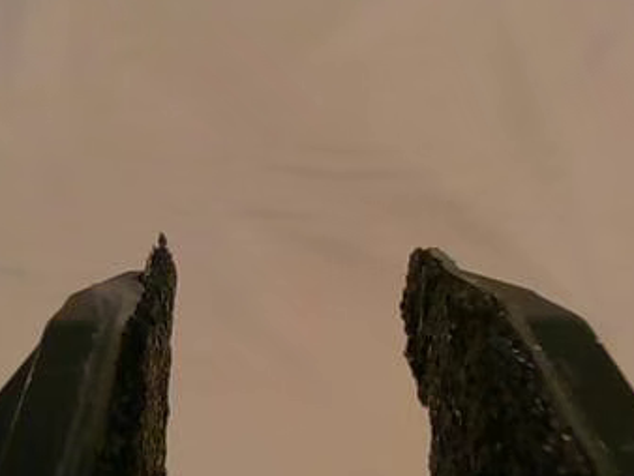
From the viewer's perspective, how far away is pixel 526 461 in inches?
2.87

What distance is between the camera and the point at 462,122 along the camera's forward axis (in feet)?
1.381

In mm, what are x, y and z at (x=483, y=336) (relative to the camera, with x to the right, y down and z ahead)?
(17, 10, 85)

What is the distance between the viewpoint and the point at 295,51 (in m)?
0.438

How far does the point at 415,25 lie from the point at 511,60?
0.058m

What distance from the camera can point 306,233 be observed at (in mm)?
373

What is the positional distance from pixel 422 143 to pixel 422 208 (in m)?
0.042

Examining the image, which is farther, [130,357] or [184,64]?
[184,64]

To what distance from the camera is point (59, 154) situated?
15.11 inches

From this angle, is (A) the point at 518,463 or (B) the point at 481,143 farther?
(B) the point at 481,143

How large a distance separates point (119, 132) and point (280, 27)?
118 millimetres

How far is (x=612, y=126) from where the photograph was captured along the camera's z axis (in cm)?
43.0

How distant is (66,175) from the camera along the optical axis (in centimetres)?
37.7

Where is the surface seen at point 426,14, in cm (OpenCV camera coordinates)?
(6.4, -13.3, 46.5)

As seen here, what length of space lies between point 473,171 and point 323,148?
0.251 ft

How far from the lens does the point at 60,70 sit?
0.414 m

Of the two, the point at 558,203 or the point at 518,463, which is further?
the point at 558,203

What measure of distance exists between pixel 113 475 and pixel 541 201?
0.357 meters

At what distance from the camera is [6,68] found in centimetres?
41.1

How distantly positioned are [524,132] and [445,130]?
0.136 ft

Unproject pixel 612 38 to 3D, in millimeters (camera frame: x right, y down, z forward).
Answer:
(169, -115, 468)
